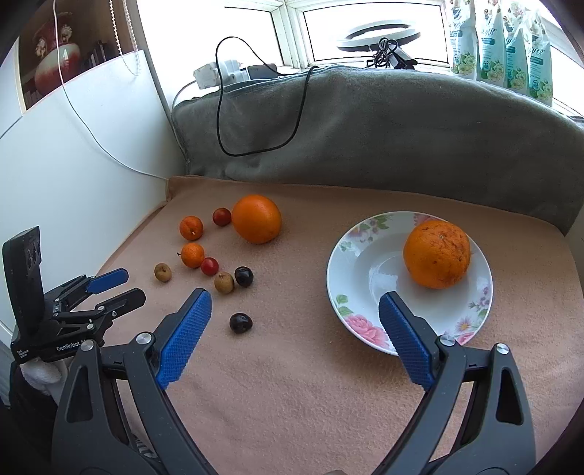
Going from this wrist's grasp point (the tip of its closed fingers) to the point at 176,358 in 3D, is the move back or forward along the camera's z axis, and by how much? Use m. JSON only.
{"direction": "back", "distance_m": 0.062}

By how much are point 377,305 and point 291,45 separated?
108.7 cm

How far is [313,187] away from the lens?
0.358 meters

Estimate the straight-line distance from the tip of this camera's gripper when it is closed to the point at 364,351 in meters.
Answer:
0.108

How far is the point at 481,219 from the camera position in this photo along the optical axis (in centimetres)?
23.5

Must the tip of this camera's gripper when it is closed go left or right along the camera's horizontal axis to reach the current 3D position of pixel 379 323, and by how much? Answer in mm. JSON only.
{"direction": "right", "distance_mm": 76}

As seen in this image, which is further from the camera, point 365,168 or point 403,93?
point 365,168

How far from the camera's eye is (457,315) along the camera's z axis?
0.159 meters

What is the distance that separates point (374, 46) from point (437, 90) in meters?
0.287

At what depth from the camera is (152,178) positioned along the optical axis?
0.436 meters

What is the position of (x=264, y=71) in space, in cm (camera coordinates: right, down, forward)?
(-5.2, -29.4, 33.6)

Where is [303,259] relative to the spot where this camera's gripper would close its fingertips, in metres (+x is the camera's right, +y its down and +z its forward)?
(0.011, -0.001, 0.147)

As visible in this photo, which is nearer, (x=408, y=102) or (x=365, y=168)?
(x=408, y=102)

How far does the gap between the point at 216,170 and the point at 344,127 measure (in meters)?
0.312

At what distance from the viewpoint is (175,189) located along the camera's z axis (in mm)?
478

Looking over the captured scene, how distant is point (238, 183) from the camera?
17.14 inches

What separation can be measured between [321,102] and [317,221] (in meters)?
0.168

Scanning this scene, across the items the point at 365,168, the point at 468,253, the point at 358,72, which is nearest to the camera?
the point at 468,253

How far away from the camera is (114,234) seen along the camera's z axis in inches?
14.65

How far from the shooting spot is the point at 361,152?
0.904ft

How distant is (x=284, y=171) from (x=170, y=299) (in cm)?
26.0

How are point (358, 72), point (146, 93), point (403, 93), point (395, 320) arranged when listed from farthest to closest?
1. point (146, 93)
2. point (358, 72)
3. point (403, 93)
4. point (395, 320)

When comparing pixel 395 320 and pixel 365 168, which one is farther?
pixel 365 168

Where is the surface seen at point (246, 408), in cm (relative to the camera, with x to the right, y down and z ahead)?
(-4.1, 15.9, 15.2)

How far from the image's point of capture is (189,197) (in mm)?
466

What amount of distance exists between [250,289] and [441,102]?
12.66 inches

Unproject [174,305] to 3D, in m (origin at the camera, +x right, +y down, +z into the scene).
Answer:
(-0.159, 0.099, 0.259)
